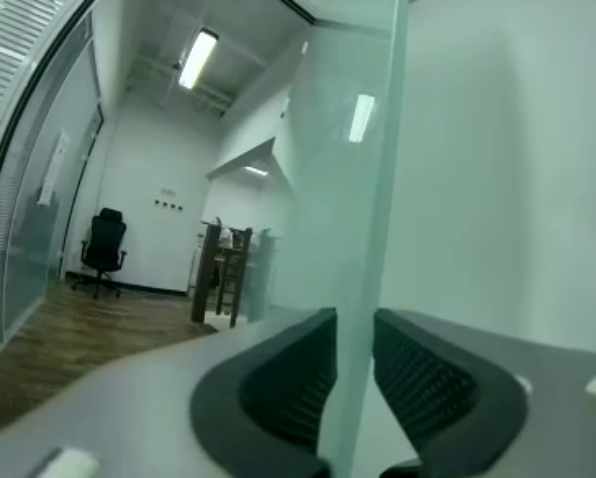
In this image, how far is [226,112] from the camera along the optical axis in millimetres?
3643

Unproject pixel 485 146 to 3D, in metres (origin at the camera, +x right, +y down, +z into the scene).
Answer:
(0.477, -0.229, 0.484)

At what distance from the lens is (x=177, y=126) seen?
3482 millimetres

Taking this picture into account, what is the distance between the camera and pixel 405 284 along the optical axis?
656 millimetres

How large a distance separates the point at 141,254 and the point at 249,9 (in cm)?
337.1

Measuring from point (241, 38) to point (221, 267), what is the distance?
2728 millimetres

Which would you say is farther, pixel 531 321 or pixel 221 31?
pixel 221 31

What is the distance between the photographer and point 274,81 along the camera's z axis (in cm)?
224.2

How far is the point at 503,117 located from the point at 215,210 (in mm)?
3866

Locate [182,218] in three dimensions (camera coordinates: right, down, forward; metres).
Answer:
(-1.736, -0.265, 3.722)

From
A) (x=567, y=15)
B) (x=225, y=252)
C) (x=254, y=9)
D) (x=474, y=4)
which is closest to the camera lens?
(x=567, y=15)

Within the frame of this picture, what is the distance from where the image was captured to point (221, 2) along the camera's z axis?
76.07 inches

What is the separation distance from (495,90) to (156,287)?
4.208m

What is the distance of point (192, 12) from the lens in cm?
207.3

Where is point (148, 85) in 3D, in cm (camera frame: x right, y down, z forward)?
(-234.0, -210.3, 311.8)

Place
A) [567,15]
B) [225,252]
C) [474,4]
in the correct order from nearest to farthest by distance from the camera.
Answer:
[567,15]
[474,4]
[225,252]

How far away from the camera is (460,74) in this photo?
21.39 inches

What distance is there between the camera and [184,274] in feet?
12.490

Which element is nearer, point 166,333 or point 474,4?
point 474,4

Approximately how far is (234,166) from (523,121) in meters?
2.908

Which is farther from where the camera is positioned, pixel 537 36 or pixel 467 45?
pixel 467 45

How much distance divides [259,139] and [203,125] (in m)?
2.129

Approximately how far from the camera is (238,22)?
84.87 inches
